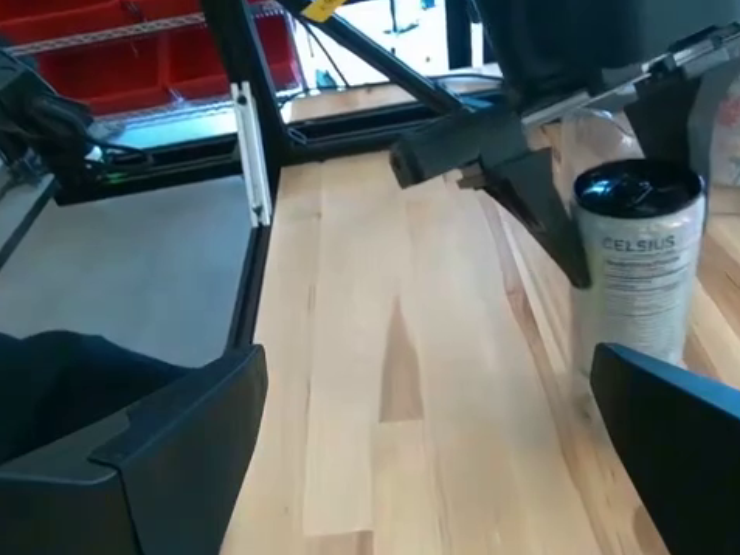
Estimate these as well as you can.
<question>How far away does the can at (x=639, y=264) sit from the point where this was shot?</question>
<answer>21.8 centimetres</answer>
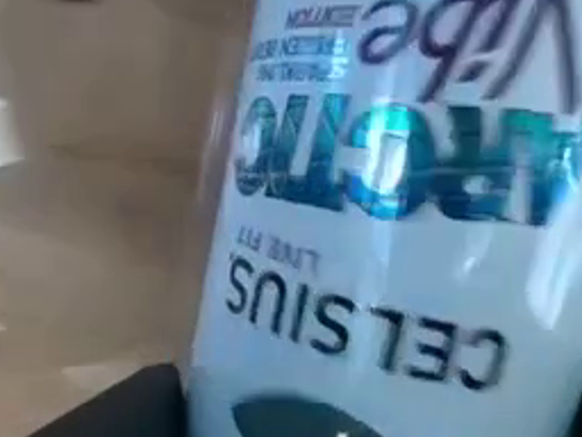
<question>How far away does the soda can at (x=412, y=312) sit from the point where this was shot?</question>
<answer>7.8 centimetres</answer>
